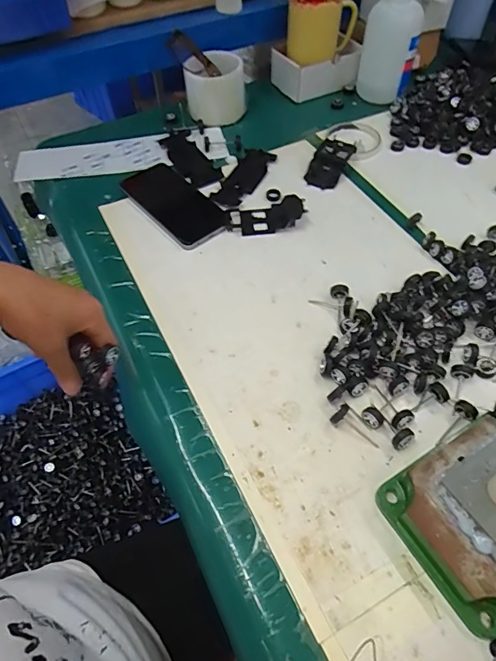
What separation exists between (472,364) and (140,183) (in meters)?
0.470

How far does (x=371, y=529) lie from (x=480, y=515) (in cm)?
7.9

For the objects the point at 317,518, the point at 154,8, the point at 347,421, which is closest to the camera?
the point at 317,518

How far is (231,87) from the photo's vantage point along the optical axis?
0.653 m

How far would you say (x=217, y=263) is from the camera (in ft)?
1.687

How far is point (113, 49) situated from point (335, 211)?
0.404 m

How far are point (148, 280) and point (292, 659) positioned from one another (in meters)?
0.379

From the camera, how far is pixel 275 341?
44.9 cm

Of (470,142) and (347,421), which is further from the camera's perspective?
(470,142)

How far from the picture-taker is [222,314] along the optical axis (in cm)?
47.6

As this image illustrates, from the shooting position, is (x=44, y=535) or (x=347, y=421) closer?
(x=347, y=421)

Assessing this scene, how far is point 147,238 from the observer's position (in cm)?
54.4

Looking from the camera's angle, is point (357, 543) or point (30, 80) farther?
point (30, 80)

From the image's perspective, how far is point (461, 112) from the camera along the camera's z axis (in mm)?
639

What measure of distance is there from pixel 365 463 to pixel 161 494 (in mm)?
644

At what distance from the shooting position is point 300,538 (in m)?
0.344

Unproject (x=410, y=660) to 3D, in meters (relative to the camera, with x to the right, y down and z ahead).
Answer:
(0.109, 0.222, 0.298)

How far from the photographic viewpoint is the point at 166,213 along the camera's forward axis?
600mm

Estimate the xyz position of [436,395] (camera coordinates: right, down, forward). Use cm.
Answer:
(17.2, 5.9, 40.2)

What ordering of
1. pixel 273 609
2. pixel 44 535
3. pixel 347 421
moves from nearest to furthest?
pixel 273 609, pixel 347 421, pixel 44 535

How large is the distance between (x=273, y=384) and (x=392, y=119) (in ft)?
1.615

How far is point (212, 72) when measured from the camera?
0.652 meters

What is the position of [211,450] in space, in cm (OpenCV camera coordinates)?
(-3.2, 10.5, 38.8)
